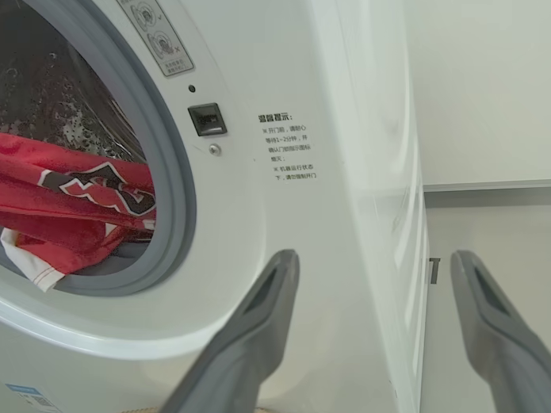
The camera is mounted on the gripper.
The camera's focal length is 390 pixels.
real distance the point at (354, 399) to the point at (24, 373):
15.7 inches
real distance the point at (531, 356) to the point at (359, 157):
7.2 inches
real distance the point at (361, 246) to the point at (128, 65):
6.7 inches
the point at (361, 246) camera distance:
9.5 inches
